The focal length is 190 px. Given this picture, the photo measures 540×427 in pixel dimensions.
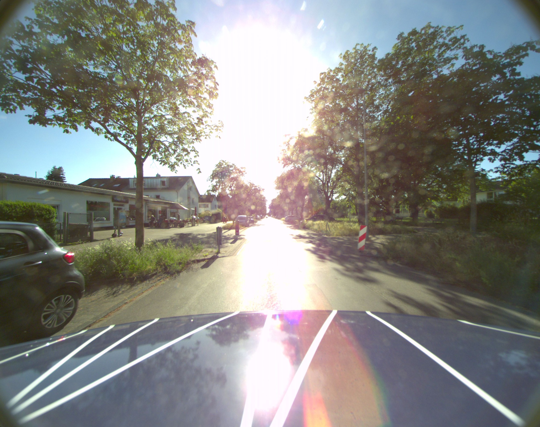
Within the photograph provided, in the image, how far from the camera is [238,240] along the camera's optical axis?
41.1 ft

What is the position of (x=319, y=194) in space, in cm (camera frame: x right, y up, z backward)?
(773, 347, -3055)

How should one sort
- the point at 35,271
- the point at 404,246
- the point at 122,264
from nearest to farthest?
the point at 35,271, the point at 122,264, the point at 404,246

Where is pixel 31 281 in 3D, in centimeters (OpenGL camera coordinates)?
(-300, -82, -237)

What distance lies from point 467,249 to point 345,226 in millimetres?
8678

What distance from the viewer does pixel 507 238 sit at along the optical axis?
5986 millimetres

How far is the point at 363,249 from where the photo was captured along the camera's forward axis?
25.0ft

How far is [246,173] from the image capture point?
22137 mm

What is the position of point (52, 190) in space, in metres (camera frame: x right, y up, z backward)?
(-14.91, 1.71, -12.91)

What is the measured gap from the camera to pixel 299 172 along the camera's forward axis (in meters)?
23.5

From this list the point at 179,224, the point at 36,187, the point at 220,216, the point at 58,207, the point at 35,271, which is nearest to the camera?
the point at 35,271

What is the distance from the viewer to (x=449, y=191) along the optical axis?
20770 mm

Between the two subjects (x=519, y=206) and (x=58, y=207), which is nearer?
(x=519, y=206)

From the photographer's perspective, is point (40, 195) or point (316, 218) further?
point (316, 218)

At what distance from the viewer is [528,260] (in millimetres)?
4424

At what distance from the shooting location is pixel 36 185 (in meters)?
11.6

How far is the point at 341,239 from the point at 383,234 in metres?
3.34

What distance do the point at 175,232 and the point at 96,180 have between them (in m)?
38.2

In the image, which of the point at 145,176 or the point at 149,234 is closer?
the point at 149,234

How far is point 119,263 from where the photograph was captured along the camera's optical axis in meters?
5.00

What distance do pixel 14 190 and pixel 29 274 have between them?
14895mm

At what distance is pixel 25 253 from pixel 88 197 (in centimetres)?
1783

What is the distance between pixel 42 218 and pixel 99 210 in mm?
11431
